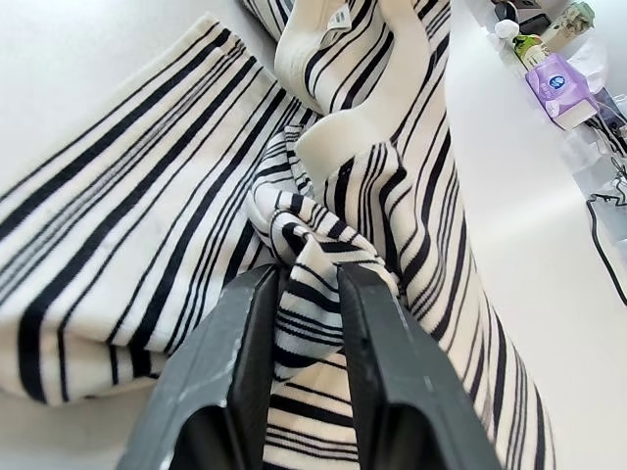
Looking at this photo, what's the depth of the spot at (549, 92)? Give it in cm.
60.2 centimetres
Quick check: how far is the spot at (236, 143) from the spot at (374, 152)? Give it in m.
0.061 metres
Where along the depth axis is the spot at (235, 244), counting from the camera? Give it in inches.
4.1 inches
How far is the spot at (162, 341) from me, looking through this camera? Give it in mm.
80 millimetres
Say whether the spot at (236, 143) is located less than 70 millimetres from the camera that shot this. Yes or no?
no
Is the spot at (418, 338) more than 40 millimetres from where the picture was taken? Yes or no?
yes
